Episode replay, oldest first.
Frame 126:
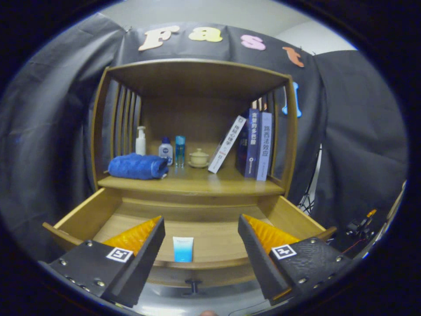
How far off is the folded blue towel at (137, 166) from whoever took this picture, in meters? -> 0.364
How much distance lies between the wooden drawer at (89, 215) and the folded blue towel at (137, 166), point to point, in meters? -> 0.210
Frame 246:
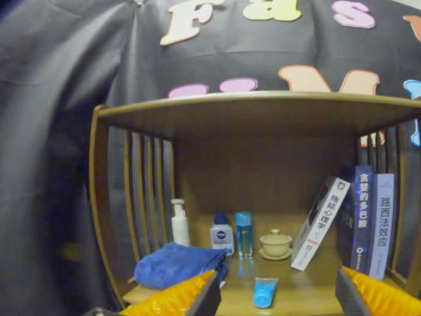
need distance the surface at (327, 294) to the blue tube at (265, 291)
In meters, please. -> 0.119
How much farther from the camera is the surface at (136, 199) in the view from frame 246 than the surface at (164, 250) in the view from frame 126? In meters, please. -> 0.256
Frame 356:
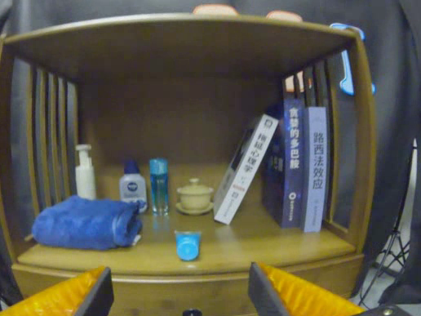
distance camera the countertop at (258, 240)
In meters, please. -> 0.433
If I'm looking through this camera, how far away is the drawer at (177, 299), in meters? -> 0.311
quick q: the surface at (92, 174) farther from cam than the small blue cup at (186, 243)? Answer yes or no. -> Yes
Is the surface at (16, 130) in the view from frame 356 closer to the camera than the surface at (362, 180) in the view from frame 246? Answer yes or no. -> No
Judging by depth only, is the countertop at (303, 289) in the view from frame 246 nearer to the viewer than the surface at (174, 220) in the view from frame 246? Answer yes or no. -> Yes
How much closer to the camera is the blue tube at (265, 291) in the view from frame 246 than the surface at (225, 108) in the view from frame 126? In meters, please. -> 0.329
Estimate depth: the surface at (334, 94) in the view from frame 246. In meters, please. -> 0.271
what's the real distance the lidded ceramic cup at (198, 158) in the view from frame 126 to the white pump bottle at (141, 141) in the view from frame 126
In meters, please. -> 0.250
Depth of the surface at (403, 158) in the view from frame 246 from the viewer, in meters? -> 0.317
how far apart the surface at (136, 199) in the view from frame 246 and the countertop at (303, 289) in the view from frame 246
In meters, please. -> 0.409
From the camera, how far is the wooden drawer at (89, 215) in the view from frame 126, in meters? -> 0.216
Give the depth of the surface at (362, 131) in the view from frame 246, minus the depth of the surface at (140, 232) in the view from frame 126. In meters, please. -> 0.361
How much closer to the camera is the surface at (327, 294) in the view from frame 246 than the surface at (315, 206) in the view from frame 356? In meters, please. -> 0.141
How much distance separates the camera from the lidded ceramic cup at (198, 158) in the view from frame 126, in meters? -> 0.568
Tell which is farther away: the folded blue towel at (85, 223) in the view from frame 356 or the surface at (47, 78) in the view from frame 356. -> surface at (47, 78) in the view from frame 356
